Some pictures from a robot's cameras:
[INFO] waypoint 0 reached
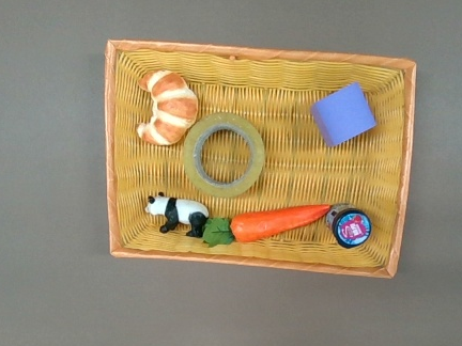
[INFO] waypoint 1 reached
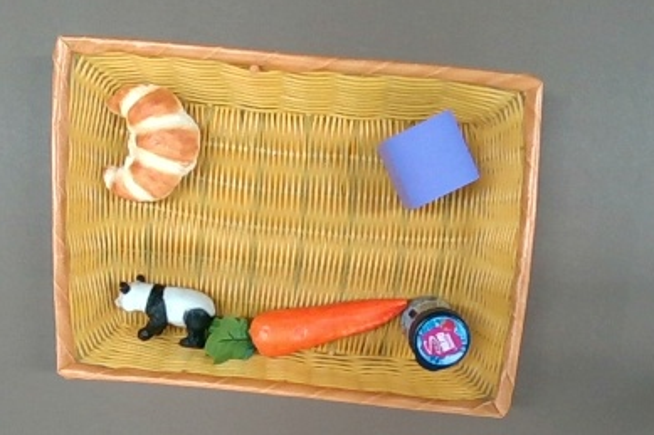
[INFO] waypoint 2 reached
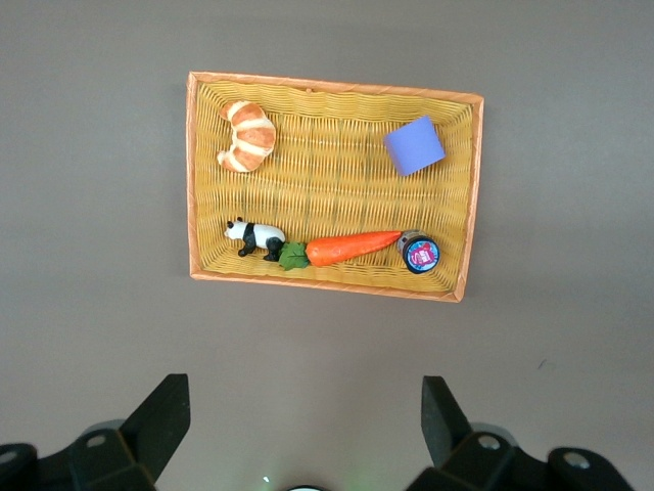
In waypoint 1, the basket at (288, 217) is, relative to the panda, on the right.
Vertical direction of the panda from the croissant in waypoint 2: down
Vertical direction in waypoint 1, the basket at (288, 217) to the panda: down.
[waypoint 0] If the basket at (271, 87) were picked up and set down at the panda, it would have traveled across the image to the left.
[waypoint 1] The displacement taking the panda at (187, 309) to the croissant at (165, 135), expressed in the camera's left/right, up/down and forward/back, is 1 cm left, 15 cm up and 4 cm back.
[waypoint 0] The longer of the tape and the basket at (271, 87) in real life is the basket.
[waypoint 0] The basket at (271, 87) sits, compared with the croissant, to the right in the photo.
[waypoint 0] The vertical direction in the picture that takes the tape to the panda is down.
